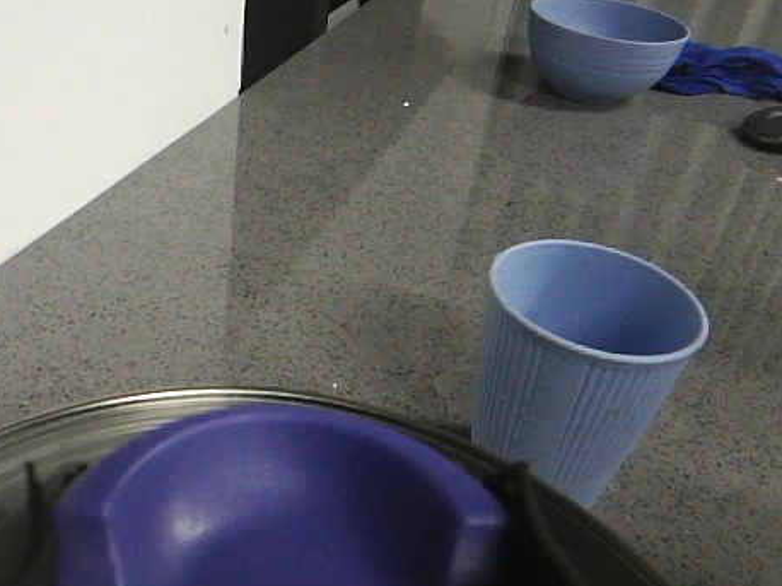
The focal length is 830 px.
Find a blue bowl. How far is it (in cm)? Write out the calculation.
Location: (601, 50)
Endpoints: (530, 39), (673, 62)
Size in the image = sqrt((673 - 530)^2 + (62 - 39)^2) = 145 px
Actual size ≈ 12.4 cm
Distance = focal length * actual size / size in the image = 830 * 12.4 / 145 = 71.0 cm
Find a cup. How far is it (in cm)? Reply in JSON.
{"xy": [593, 332], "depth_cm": 36.8}
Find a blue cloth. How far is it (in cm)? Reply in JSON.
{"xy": [753, 72], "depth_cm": 83.0}
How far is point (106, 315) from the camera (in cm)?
45.9
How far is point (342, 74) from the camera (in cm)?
79.4
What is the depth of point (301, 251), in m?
0.529
